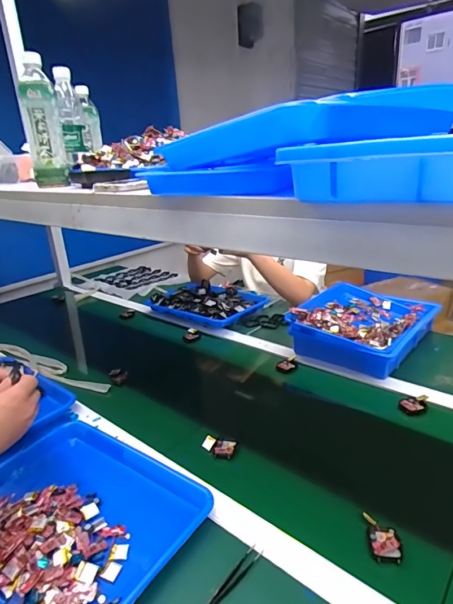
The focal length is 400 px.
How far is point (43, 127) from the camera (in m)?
0.694
